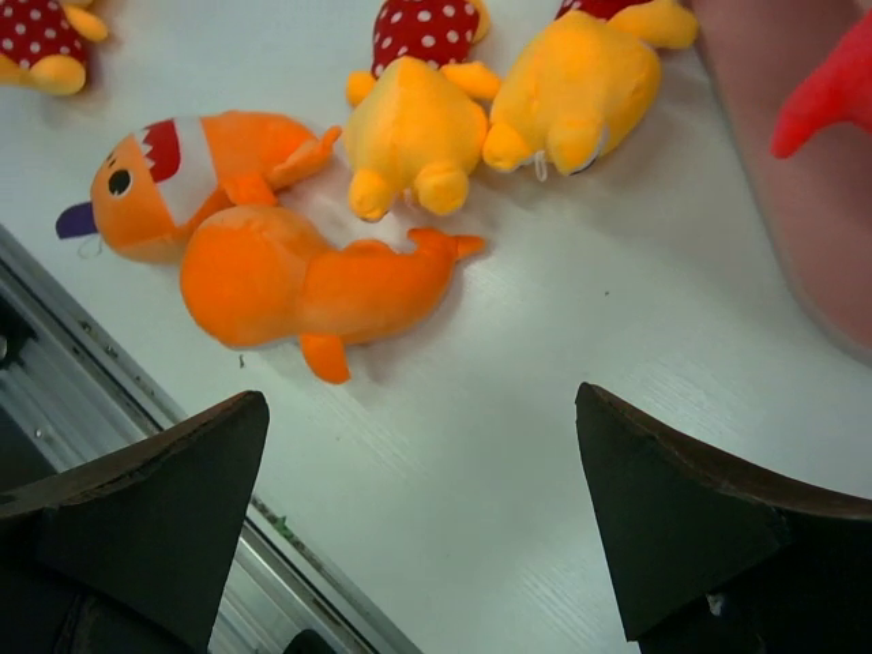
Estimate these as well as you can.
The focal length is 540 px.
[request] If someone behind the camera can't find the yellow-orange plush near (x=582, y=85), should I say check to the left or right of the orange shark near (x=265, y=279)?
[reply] right
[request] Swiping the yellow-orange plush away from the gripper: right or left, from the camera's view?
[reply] right
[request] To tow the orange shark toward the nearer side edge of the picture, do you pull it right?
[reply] no
